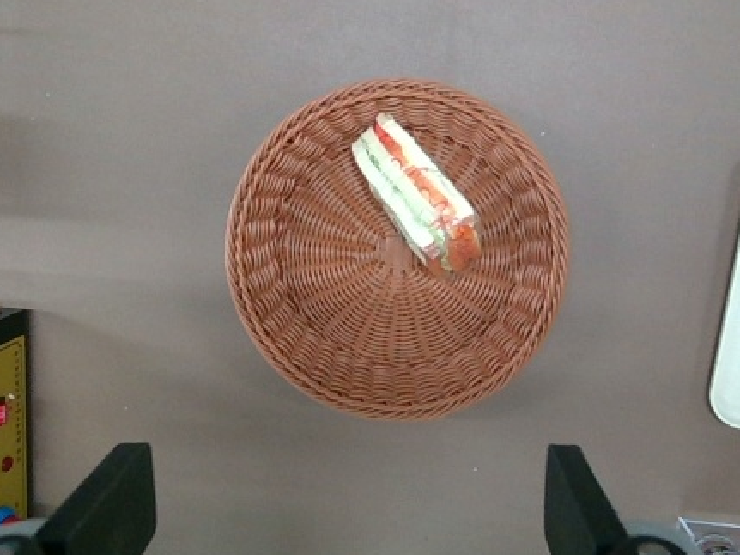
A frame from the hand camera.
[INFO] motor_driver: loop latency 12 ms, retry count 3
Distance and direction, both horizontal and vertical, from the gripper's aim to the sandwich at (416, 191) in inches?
0.9 in to the right; 1.2 in up.

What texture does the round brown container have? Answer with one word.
Woven

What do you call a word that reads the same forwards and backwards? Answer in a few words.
A palindrome

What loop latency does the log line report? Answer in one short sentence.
The loop latency is 12 ms.

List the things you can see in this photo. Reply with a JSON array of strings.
["round brown wicker basket", "wrapped sandwich", "yellow and black panel with red parts", "white object with a rounded corner", "two dark gripper fingers", "clear item at the bottom right edge", "grey surface"]

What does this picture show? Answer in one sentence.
A wrapped sandwich lies in a round brown wicker basket on a grey surface, with parts of other objects and two dark gripper fingers at the edges.

